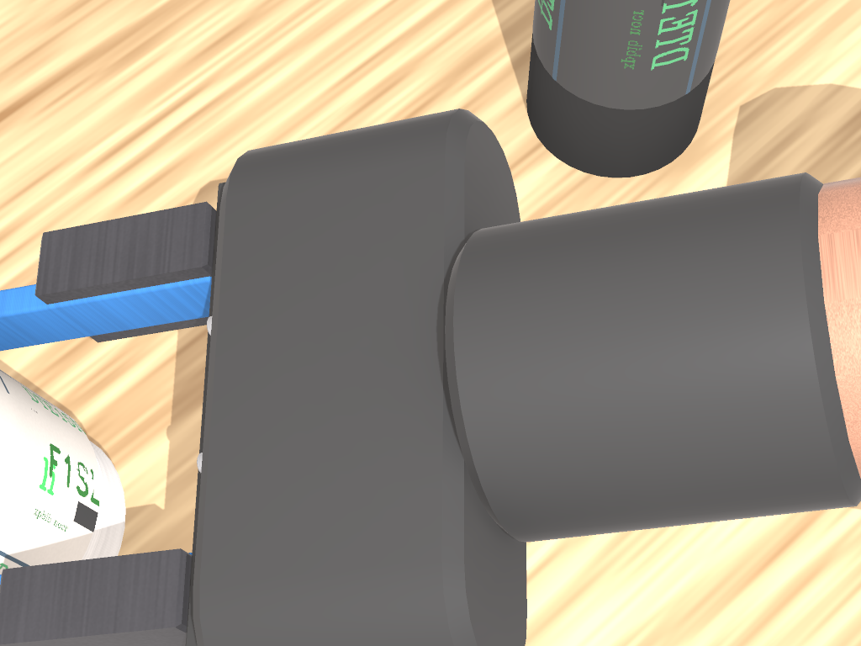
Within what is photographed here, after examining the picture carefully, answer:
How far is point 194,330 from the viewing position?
0.553 metres

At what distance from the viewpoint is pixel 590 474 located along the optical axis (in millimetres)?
354

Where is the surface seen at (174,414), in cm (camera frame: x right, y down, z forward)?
(-8.0, 2.8, 53.9)

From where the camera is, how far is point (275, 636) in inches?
14.24

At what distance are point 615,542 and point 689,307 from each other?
0.191 m

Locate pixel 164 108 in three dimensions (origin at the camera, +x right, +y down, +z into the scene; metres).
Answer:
(-0.091, -0.073, 0.592)

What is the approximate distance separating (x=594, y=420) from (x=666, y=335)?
0.075ft

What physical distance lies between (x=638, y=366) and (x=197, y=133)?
0.926ft

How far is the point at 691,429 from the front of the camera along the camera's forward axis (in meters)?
0.343

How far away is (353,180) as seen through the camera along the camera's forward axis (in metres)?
0.398

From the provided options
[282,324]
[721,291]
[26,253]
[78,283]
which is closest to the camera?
[721,291]

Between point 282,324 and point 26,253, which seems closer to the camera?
point 282,324

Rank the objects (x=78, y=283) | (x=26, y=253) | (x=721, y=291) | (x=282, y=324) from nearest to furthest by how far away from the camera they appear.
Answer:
(x=721, y=291) → (x=282, y=324) → (x=78, y=283) → (x=26, y=253)

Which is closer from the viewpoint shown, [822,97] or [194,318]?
[194,318]

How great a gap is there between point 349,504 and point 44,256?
0.120 meters

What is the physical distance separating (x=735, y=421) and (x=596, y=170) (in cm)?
24.8

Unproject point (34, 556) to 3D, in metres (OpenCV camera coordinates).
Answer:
(-0.101, 0.060, 0.443)

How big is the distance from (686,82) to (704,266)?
8.20 inches

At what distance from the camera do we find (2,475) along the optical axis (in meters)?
0.425

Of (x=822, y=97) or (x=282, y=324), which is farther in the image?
(x=822, y=97)

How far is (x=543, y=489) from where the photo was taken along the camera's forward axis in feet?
1.176

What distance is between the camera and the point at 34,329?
1.465 ft

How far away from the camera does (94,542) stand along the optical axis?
0.467 m
